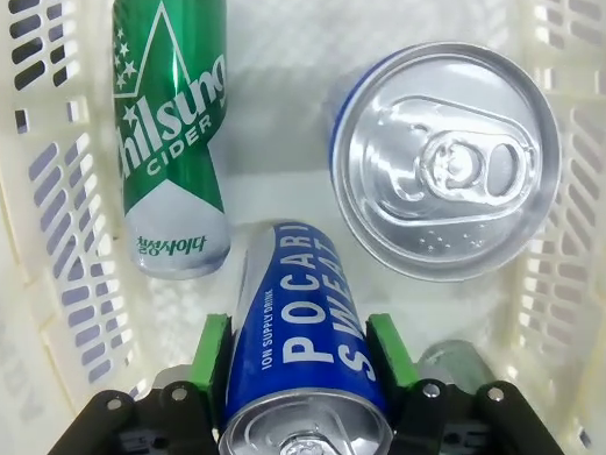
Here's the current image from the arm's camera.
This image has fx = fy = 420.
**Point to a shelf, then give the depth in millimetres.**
No shelf visible

**Find a blue can and give the pixel.**
<304, 385>

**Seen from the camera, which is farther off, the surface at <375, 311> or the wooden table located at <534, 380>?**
Not visible

**Tell me which of the surface at <477, 414> and the surface at <323, 47> is more distant from the lens.**
The surface at <323, 47>

**The green can vs the surface at <455, 447>, which is nearer the lens?**
The surface at <455, 447>

